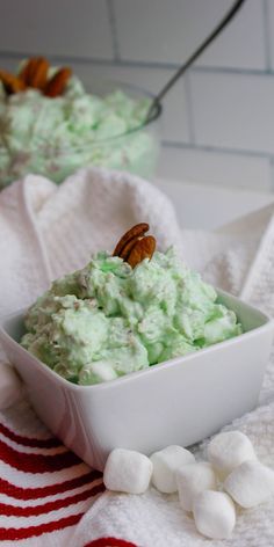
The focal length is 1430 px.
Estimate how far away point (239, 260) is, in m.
0.772
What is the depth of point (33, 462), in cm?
68.5
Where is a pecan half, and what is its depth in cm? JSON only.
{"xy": [136, 245], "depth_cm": 68.2}
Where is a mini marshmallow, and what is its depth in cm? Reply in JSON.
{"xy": [214, 515], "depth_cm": 60.1}
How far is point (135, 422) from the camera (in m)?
0.651
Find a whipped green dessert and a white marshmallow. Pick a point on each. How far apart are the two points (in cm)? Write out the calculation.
Whipped green dessert: pixel (125, 318), depth ≈ 65.2 cm
White marshmallow: pixel (194, 482), depth ≈ 62.3 cm
Difference in the image plane ≈ 7.7 cm
Depth difference = 65.2 - 62.3 = 2.9 cm
Straight-line distance = sqrt(difference in the image plane^2 + depth difference^2) = sqrt(7.7^2 + 2.9^2) = 8.2 cm
